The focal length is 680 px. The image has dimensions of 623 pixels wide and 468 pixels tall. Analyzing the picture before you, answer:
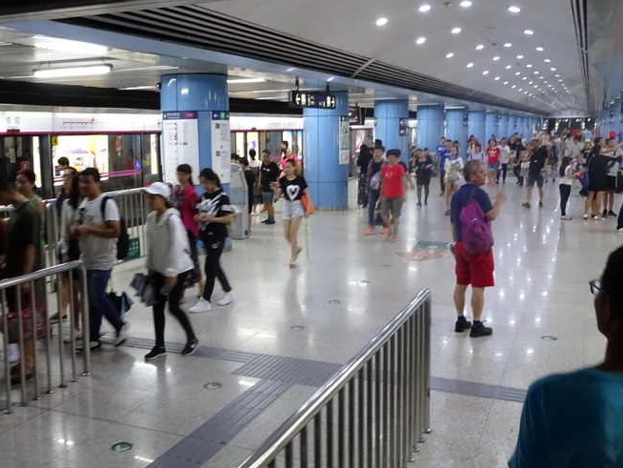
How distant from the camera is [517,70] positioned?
20.1 m

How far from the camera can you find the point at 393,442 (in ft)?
13.2

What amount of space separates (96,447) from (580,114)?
70.9 meters

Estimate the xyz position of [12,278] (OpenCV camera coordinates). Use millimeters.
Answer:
(-2306, 347, 5072)

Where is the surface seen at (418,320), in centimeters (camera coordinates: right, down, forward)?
(67, 54, 435)

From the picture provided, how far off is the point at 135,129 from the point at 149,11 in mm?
11417

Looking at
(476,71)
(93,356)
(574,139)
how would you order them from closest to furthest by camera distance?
(93,356), (476,71), (574,139)

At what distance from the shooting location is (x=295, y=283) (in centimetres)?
933

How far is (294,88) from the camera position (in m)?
18.0

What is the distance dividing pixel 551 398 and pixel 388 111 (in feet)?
73.8

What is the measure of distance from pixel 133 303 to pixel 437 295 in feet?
12.6

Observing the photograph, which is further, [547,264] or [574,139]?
[574,139]

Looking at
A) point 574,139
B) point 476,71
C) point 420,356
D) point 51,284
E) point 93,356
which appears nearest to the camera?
point 420,356

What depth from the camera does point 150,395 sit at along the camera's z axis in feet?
17.6

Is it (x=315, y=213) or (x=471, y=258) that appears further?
(x=315, y=213)

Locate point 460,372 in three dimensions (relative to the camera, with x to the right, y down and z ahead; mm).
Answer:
(1259, 1174, 5939)

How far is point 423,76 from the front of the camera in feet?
59.2

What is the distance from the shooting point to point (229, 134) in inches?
484

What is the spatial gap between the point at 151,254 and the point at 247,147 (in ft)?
61.1

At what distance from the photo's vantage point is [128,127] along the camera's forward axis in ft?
57.3

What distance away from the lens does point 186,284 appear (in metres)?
6.39

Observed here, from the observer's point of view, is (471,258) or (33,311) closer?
(33,311)

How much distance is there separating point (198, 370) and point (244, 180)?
8323 millimetres
